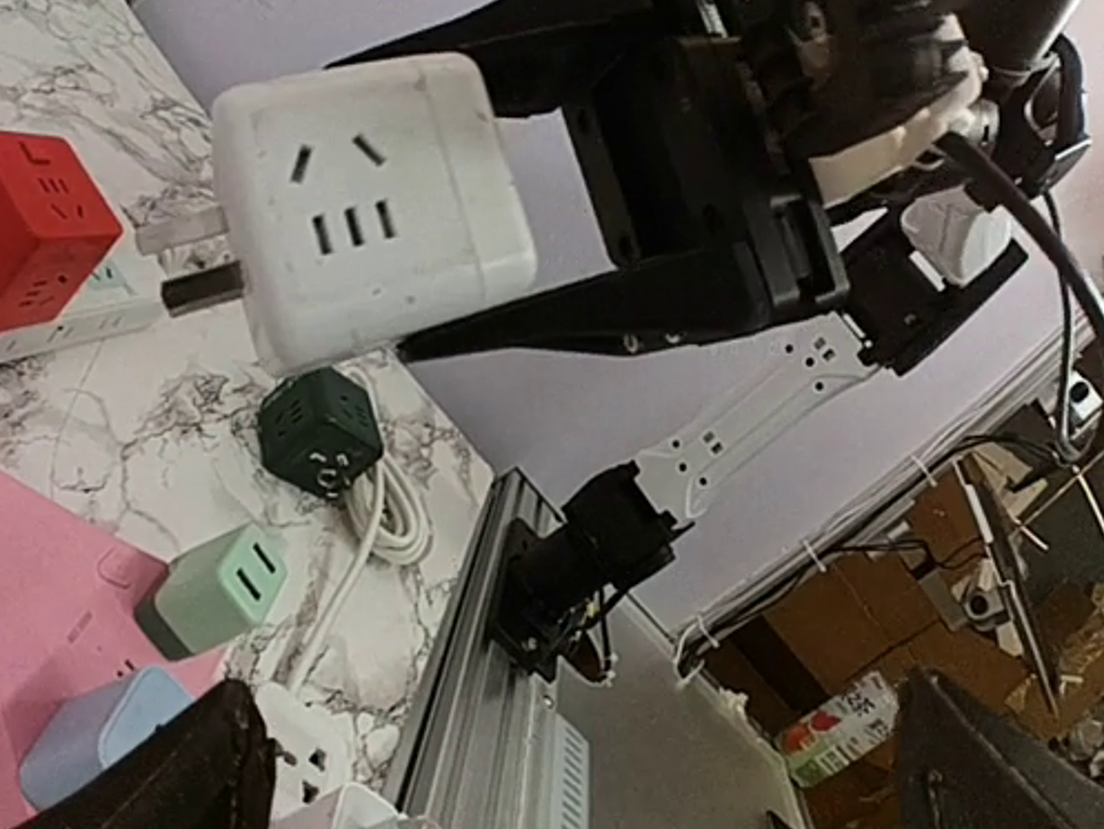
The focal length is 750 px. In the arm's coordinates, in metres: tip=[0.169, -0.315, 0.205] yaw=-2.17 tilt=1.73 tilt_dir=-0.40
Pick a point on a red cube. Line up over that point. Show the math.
Red cube: at (18, 223)
Spot straight below the gripper: below the image
Gap right in the image ≈ -0.187 m
Gap up in the image ≈ 0.144 m
Image right, in the arm's axes = (cos(yaw), sin(yaw)) = (cos(-2.17), sin(-2.17)) = (-0.564, -0.826)
Image up, in the arm's axes = (-sin(yaw), cos(yaw)) = (0.826, -0.564)
Move = gap right × image right + gap up × image up = -0.187 × (-0.564, -0.826) + 0.144 × (0.826, -0.564) = (0.224, 0.073) m
Target = tip + move = (0.169, -0.315) + (0.224, 0.073) = (0.393, -0.242) m
Length of the move = √(0.224² + 0.073²) = 0.236 m
Lined up already (within 0.02 m)? 0.236 ≥ 0.02, so no
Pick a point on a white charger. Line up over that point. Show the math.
White charger: at (369, 212)
Spot straight below the gripper: below the image
Gap right in the image ≈ -0.077 m
Gap up in the image ≈ 0.056 m
Image right, in the arm's axes = (cos(yaw), sin(yaw)) = (cos(-2.17), sin(-2.17)) = (-0.564, -0.826)
Image up, in the arm's axes = (-sin(yaw), cos(yaw)) = (0.826, -0.564)
Move = gap right × image right + gap up × image up = -0.077 × (-0.564, -0.826) + 0.056 × (0.826, -0.564) = (0.090, 0.032) m
Target = tip + move = (0.169, -0.315) + (0.090, 0.032) = (0.259, -0.283) m
Length of the move = √(0.090² + 0.032²) = 0.096 m
Lined up already (within 0.02 m)? 0.096 ≥ 0.02, so no
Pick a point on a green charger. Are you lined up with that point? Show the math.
Green charger: at (320, 438)
Spot straight below the gripper: below the image
Gap right in the image ≈ -0.047 m
Gap up in the image ≈ 0.321 m
Image right, in the arm's axes = (cos(yaw), sin(yaw)) = (cos(-2.17), sin(-2.17)) = (-0.564, -0.826)
Image up, in the arm's axes = (-sin(yaw), cos(yaw)) = (0.826, -0.564)
Move = gap right × image right + gap up × image up = -0.047 × (-0.564, -0.826) + 0.321 × (0.826, -0.564) = (0.292, -0.142) m
Target = tip + move = (0.169, -0.315) + (0.292, -0.142) = (0.461, -0.457) m
Length of the move = √(0.292² + (-0.142)²) = 0.325 m
Lined up (within 0.02 m)? 0.325 ≥ 0.02, so no
